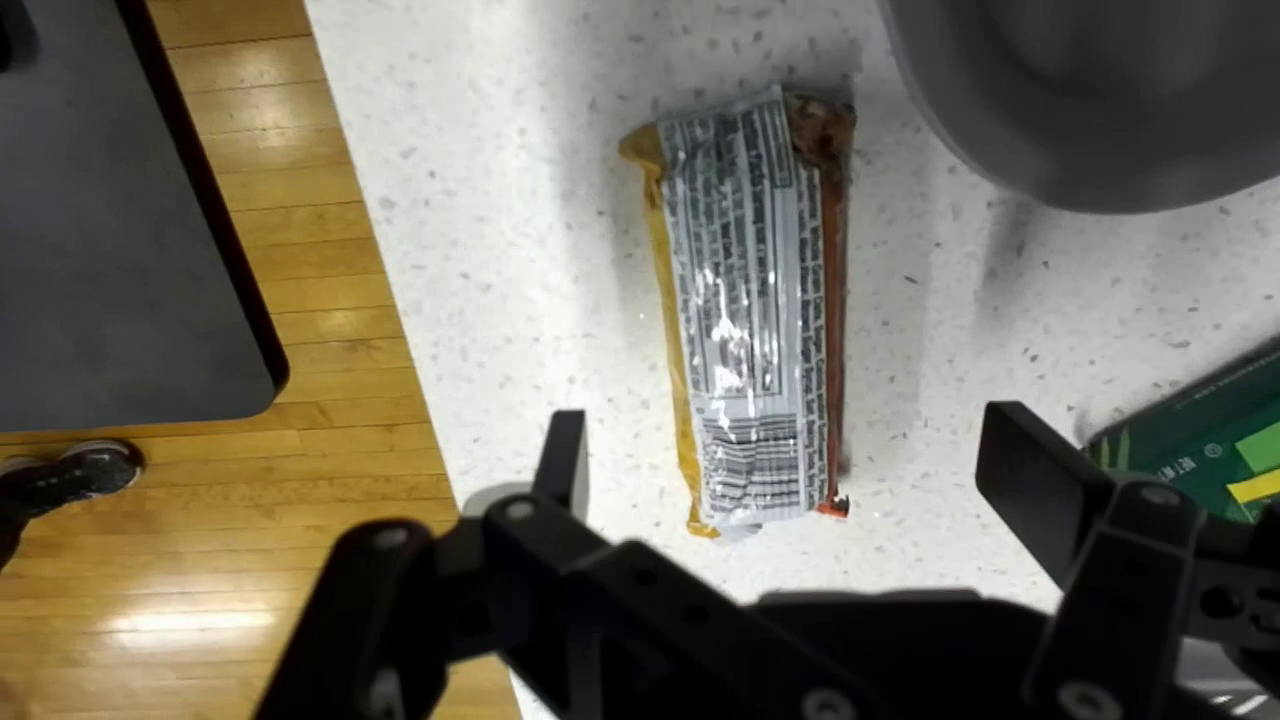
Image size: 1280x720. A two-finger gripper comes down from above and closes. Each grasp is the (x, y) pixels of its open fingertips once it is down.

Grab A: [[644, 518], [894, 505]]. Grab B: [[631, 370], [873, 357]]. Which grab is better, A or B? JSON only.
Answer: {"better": "B", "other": "off_balance"}

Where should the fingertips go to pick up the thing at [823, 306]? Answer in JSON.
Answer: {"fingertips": [[630, 361], [872, 331]]}

